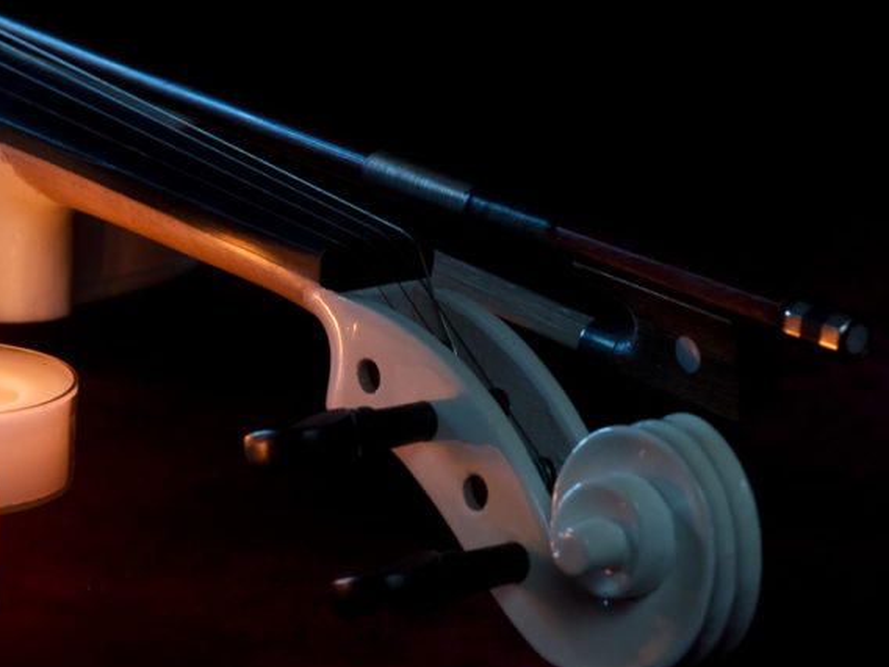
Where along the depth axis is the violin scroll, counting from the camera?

Roughly 37.2 cm.

